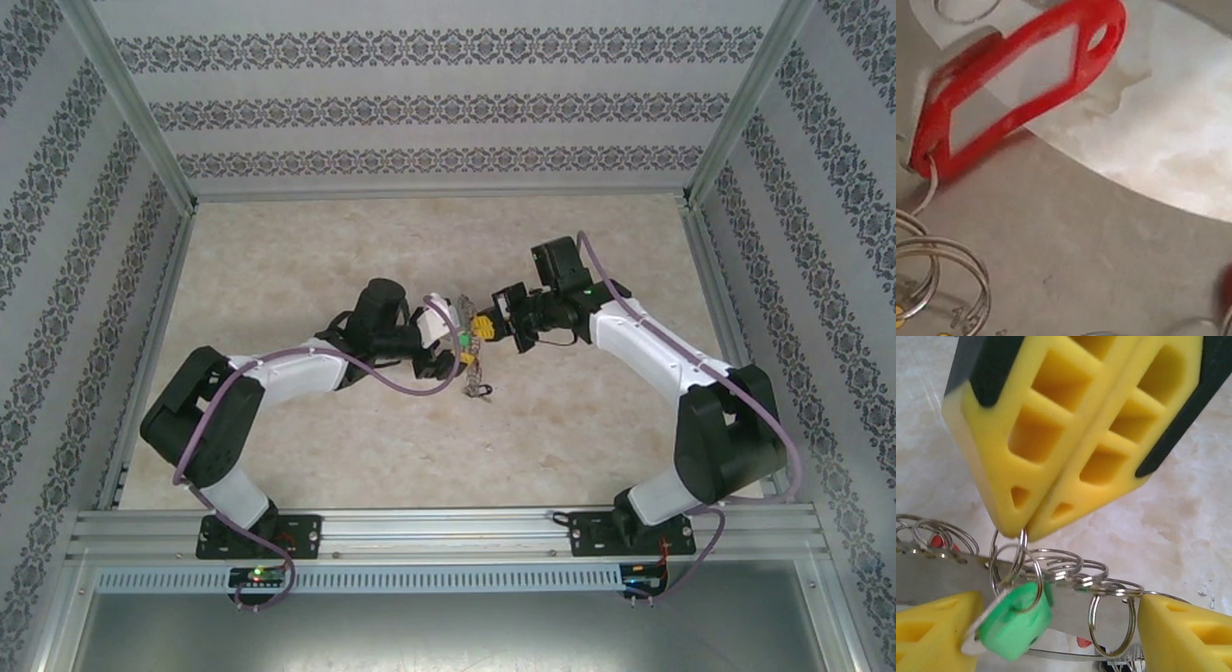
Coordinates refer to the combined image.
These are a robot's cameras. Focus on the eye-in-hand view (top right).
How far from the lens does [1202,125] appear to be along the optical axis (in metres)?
0.232

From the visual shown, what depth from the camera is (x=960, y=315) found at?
0.358 ft

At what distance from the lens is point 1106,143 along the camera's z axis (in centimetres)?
27.1

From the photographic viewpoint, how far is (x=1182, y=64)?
21.8cm

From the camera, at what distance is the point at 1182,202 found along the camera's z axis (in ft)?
0.890

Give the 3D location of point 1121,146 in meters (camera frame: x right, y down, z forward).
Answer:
(0.024, -0.008, 0.267)

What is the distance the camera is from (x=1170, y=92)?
9.01 inches

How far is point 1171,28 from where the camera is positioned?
0.209 metres

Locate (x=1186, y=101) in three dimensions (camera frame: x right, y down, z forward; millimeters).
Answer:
(44, -23, 229)

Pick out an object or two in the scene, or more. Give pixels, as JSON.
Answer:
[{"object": "pale label", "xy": [1015, 76]}]

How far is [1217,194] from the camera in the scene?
0.836ft
